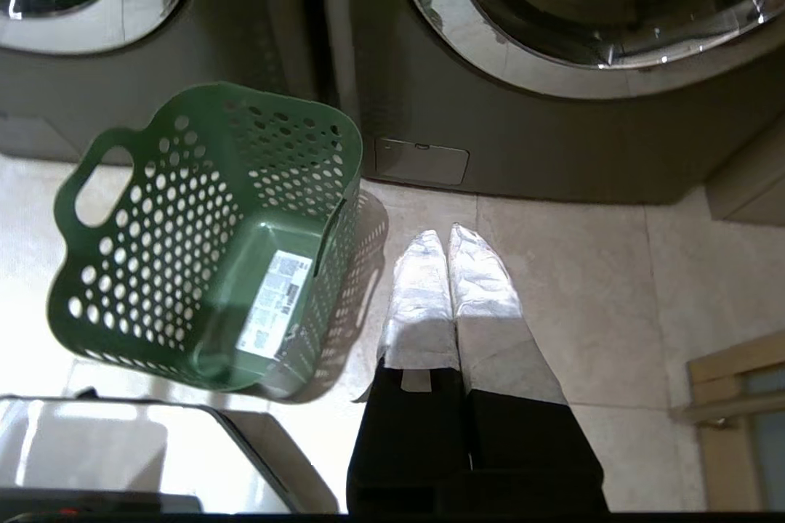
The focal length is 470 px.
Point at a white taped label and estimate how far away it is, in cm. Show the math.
Position in the image: (286, 274)
Opposite edges: (254, 353), (293, 254)
Size in the image = √((293 - 254)² + (353 - 254)²) = 106 px
True size ≈ 19.1 cm
Depth = focal length · true size / size in the image = 470 · 19.1 / 106 = 84.7 cm
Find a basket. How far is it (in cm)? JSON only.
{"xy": [195, 288], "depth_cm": 78.7}
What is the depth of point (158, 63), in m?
0.695
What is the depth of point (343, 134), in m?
0.666
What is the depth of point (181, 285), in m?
0.745
